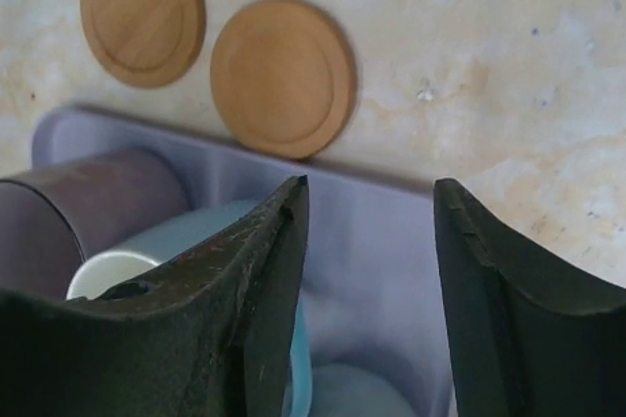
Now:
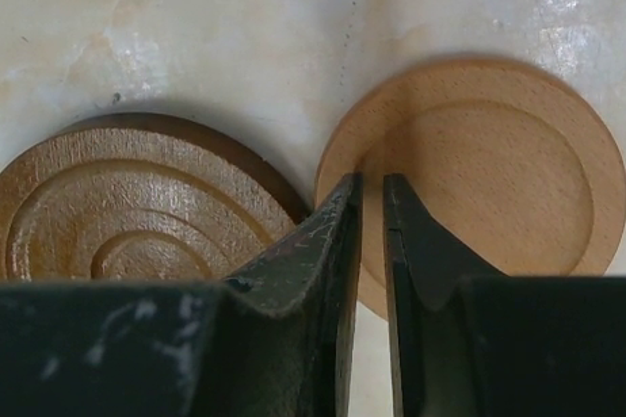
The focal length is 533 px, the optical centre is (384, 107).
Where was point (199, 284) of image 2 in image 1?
on the gripper
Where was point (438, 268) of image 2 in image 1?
on the gripper
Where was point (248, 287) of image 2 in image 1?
on the gripper
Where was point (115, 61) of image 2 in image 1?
out of view
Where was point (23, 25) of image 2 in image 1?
out of view
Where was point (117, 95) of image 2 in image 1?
out of view
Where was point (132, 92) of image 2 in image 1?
out of view
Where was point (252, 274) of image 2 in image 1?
on the gripper
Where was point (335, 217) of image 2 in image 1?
on the gripper
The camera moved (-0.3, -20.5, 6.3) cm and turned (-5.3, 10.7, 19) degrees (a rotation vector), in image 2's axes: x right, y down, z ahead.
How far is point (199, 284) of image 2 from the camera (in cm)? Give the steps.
In image 1: it moves with the camera, so can't triangulate
Estimated depth ≈ 3.4 cm
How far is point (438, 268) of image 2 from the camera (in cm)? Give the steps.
In image 1: it moves with the camera, so can't triangulate
Estimated depth ≈ 8.0 cm
